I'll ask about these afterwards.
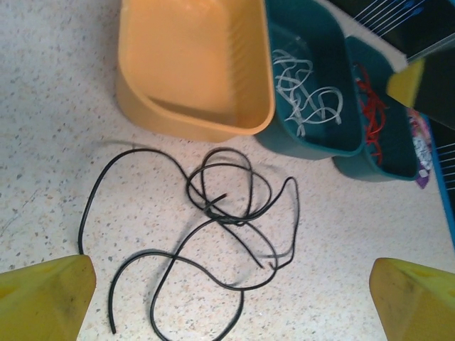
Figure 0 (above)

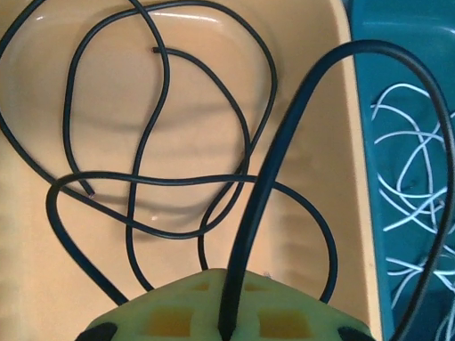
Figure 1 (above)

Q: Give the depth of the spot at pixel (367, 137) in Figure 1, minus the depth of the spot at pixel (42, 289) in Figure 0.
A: 7.7 centimetres
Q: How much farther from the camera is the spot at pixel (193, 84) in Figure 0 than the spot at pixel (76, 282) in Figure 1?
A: 15.9 centimetres
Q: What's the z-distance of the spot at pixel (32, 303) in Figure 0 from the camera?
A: 6.6 centimetres
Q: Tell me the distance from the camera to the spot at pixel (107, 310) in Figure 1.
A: 17.1 centimetres
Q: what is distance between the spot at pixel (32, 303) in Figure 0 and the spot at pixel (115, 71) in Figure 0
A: 26.1 centimetres
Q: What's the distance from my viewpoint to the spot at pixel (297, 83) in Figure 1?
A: 17.5 centimetres
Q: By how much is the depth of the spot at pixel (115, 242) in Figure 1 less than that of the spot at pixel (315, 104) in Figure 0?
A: 26.8 centimetres
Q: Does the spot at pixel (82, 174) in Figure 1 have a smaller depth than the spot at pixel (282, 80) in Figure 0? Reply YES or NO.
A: YES
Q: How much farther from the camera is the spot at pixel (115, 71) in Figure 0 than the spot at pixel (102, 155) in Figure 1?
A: 10.7 centimetres
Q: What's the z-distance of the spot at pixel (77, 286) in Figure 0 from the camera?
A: 8.5 centimetres
